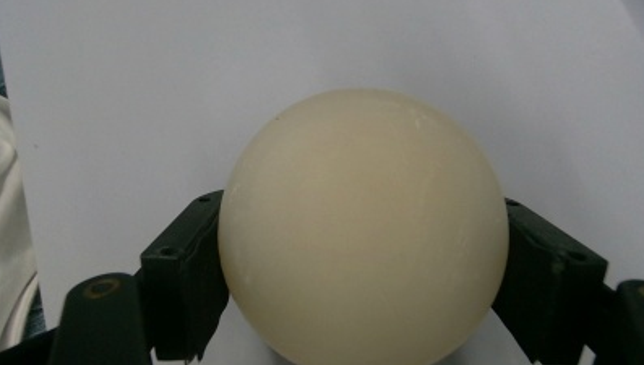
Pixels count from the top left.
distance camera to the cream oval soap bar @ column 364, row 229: 6.5 cm.
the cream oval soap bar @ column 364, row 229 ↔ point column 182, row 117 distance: 9.0 cm.
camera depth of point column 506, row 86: 12.8 cm.
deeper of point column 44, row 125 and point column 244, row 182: Point column 44, row 125.
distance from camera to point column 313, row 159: 6.9 cm.
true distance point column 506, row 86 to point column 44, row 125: 16.9 cm.
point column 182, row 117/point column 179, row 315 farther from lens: Point column 182, row 117.
